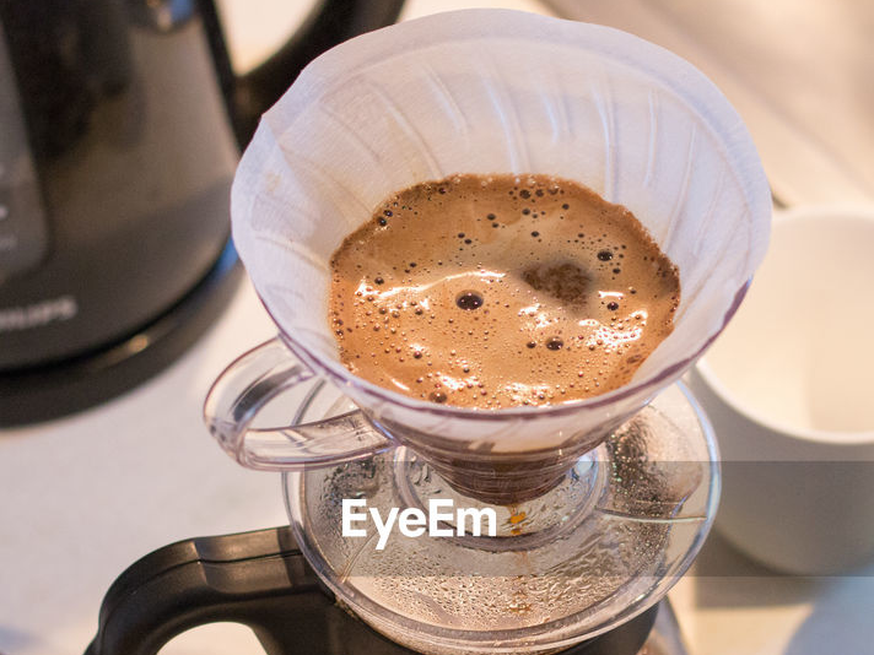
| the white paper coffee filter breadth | 107 mm |
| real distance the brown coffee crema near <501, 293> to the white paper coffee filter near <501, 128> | 36 mm |
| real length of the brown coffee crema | 72 mm |
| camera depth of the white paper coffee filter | 492 mm |
